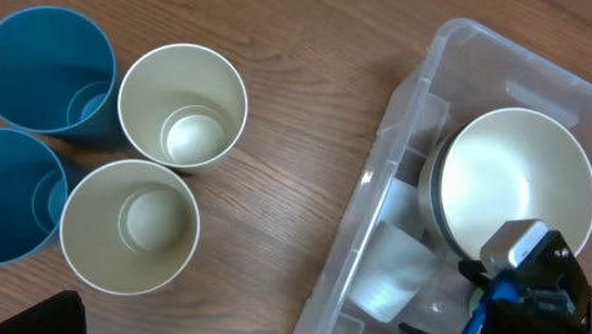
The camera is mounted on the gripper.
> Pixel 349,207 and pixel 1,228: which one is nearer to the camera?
pixel 1,228
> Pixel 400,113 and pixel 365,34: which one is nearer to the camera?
pixel 400,113
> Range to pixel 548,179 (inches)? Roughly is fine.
18
